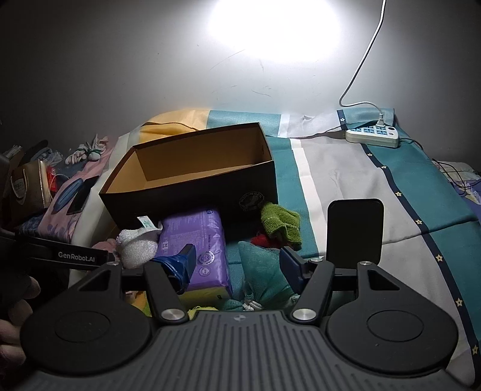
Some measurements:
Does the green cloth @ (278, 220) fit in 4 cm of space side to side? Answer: No.
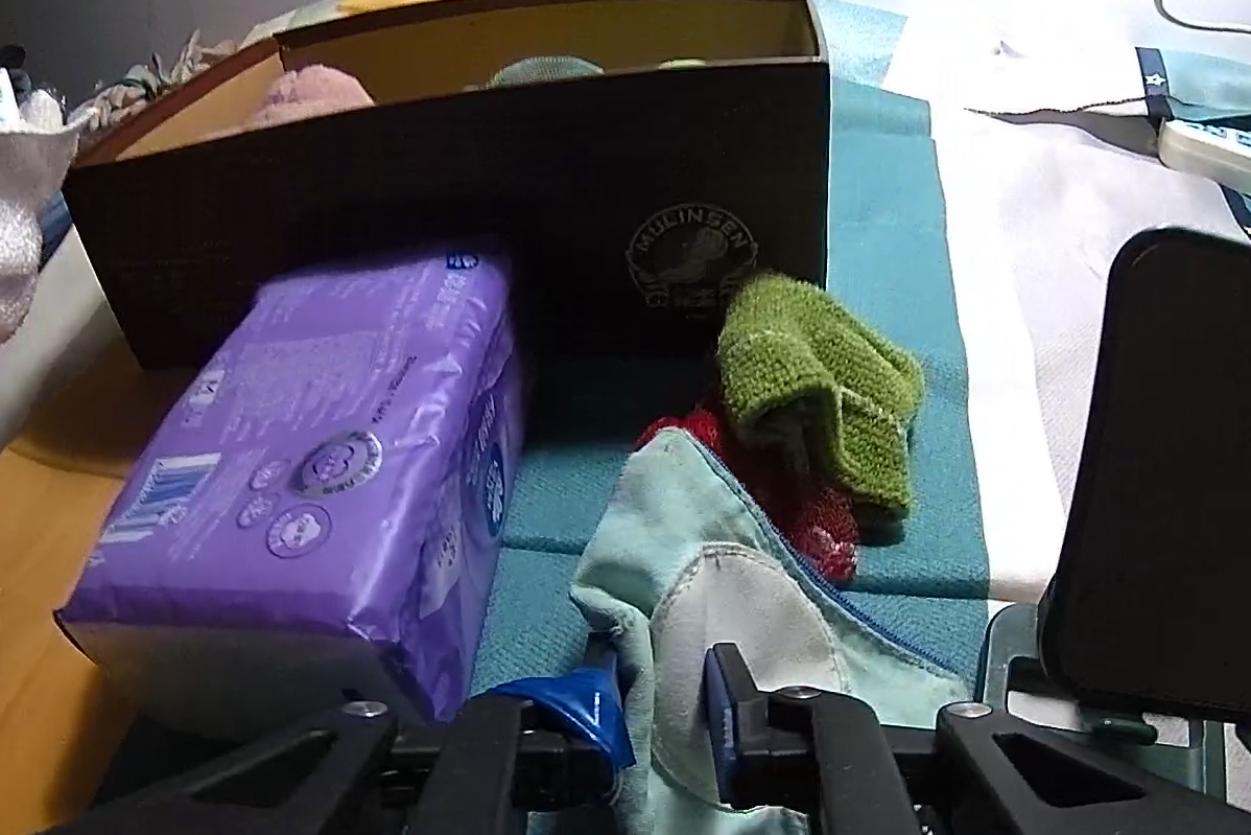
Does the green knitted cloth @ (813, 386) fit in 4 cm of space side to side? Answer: No.
